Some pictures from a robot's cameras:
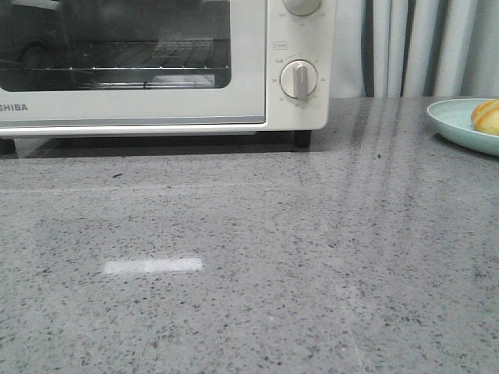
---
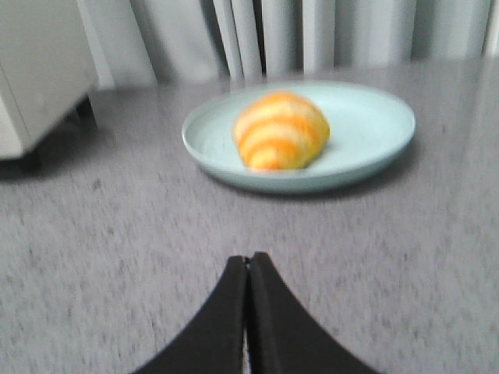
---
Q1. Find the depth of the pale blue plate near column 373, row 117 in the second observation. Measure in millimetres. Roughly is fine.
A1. 366 mm

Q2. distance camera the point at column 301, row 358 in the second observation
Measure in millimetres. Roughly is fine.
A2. 65 mm

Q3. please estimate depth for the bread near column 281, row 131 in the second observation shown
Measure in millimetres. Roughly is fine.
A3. 292 mm

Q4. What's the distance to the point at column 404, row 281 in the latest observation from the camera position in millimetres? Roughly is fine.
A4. 203 mm

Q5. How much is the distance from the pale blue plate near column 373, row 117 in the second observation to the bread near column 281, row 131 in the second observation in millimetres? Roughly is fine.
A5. 122 mm

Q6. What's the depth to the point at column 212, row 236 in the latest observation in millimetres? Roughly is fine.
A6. 251 mm

